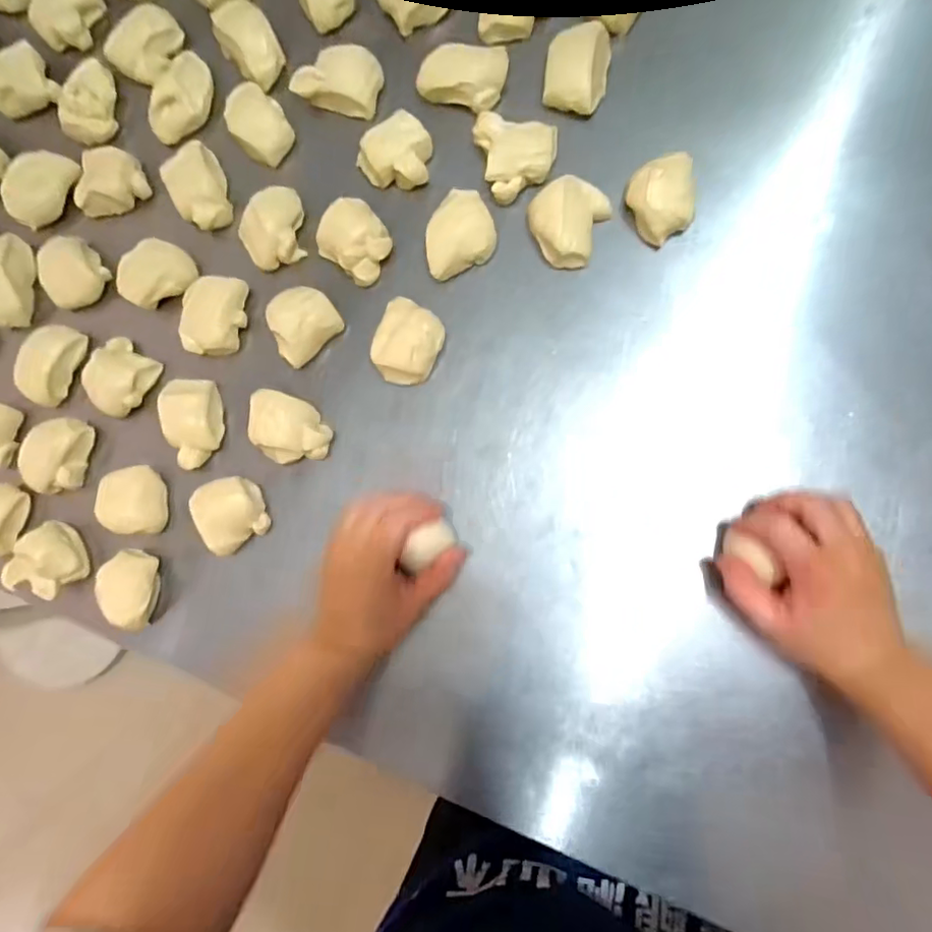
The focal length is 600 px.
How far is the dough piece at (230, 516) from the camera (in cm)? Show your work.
Edge pixels: (209, 481), (238, 551)
True span ≈ 6.4 cm
Apparent span = sqrt((238 - 209)^2 + (551 - 481)^2) = 76 px
Distance from the camera = focal length * true span / apparent span = 600 * 6.4 / 76 = 50.5 cm
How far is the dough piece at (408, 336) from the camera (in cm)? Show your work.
Edge pixels: (423, 307), (389, 382)
True span ≈ 6.9 cm
Apparent span = sqrt((423 - 389)^2 + (382 - 307)^2) = 82 px
Distance from the camera = focal length * true span / apparent span = 600 * 6.9 / 82 = 50.5 cm
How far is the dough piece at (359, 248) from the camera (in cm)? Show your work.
Edge pixels: (324, 212), (386, 260)
True span ≈ 6.8 cm
Apparent span = sqrt((386 - 324)^2 + (260 - 212)^2) = 78 px
Distance from the camera = focal length * true span / apparent span = 600 * 6.8 / 78 = 52.3 cm
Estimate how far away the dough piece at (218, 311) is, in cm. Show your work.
Edge pixels: (213, 275), (213, 356)
True span ≈ 7.2 cm
Apparent span = 356 - 275 = 81 px
Distance from the camera = focal length * true span / apparent span = 600 * 7.2 / 81 = 53.3 cm
